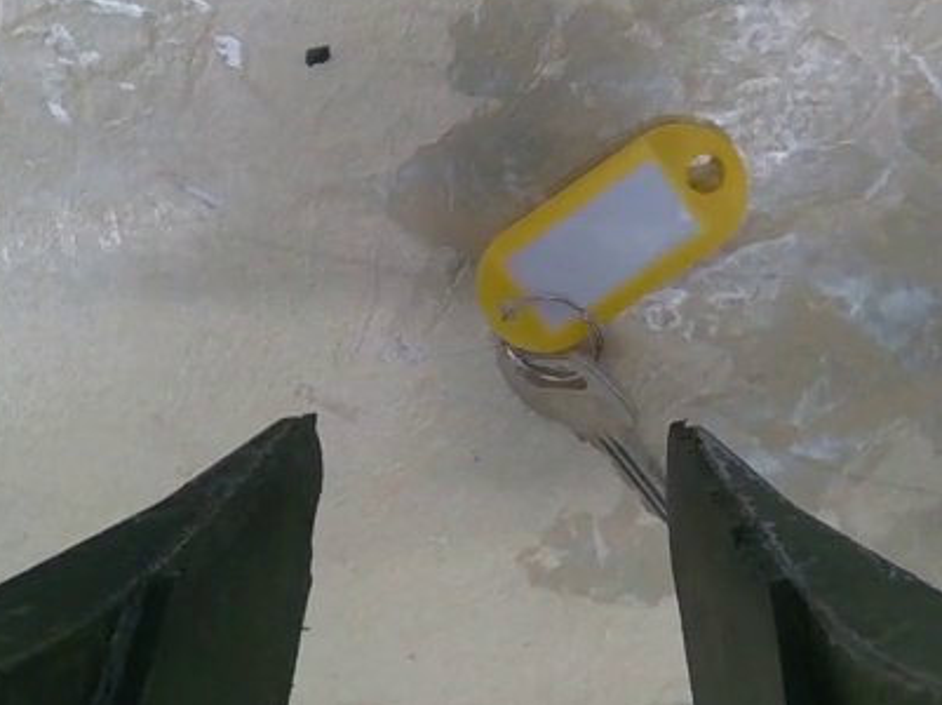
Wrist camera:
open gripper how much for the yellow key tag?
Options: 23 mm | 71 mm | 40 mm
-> 23 mm
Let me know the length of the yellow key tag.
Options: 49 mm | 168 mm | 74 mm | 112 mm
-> 49 mm
